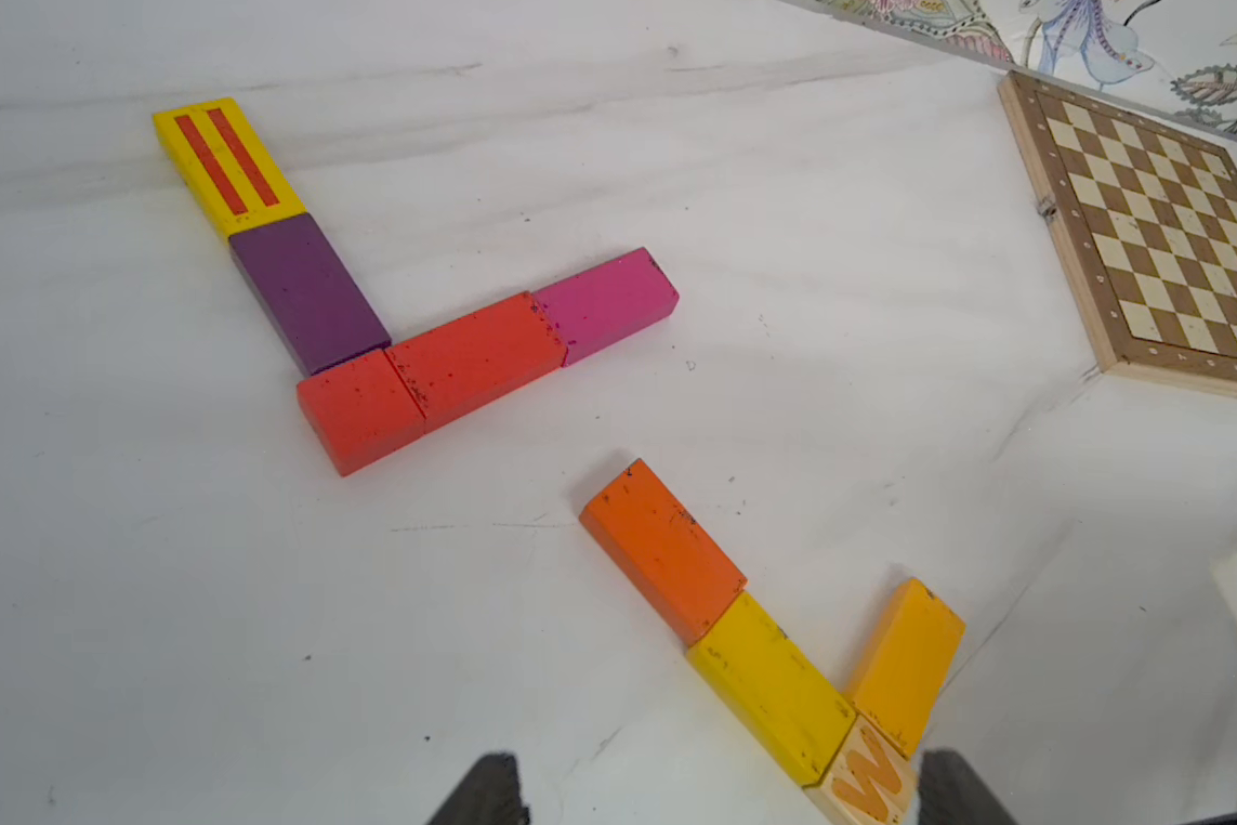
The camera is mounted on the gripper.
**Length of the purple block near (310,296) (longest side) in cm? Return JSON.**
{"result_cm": 5.8}

